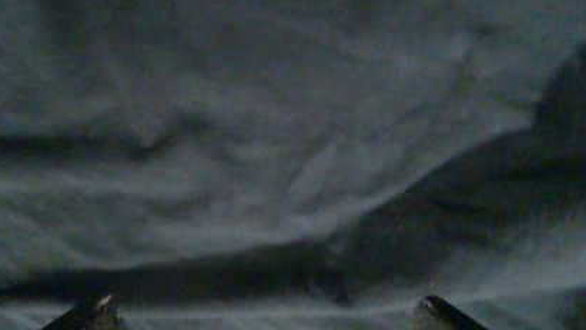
Depth order question: does the spot at <168, 210> come after the spot at <482, 300> going away from the camera? Return a boolean. true
Let me check the distance from the spot at <521, 275> to the spot at <360, 137>. Give it in cm. 7.4 centimetres
Which is the more distant of the spot at <54, 165> and the spot at <360, 137>? the spot at <54, 165>
